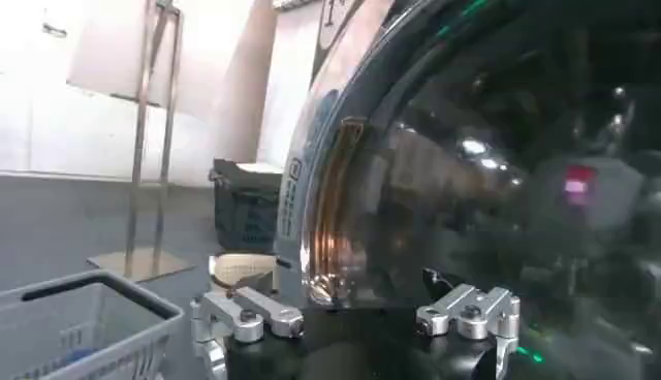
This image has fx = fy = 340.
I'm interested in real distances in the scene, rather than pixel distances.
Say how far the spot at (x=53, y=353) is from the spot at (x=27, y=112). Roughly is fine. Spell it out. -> Two hundred sixty centimetres
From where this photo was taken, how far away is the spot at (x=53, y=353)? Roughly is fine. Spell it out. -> Seventy-four centimetres
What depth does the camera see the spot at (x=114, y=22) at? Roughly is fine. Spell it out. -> One hundred eighteen centimetres
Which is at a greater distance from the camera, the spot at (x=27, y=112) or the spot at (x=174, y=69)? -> The spot at (x=27, y=112)
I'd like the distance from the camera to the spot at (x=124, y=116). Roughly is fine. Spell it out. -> Two hundred eighty-two centimetres
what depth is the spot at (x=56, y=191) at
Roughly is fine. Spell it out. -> Two hundred twenty-six centimetres
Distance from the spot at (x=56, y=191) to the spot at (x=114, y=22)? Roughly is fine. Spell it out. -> One hundred sixty-five centimetres
